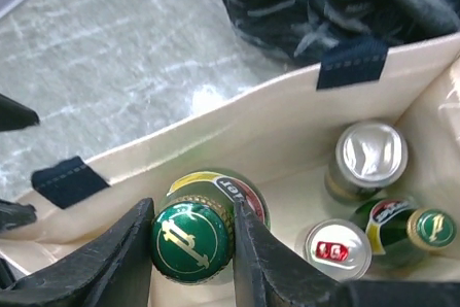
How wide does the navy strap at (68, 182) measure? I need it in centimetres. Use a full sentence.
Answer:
In reality, the navy strap at (68, 182) is 3.8cm wide.
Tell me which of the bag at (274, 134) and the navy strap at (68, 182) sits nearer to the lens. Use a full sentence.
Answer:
Comparing how far the bag at (274, 134) and the navy strap at (68, 182) are from the camera, the nearer is the navy strap.
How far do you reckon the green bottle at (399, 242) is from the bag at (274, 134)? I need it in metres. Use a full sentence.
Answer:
The actual distance between the green bottle at (399, 242) and the bag at (274, 134) is close to 0.131m.
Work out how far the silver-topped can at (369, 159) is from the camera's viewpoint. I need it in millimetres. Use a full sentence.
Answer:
The distance between the lens and the silver-topped can at (369, 159) is 321mm.
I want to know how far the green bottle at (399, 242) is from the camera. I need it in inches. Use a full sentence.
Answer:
The distance from the camera to the green bottle at (399, 242) is 12.5in.
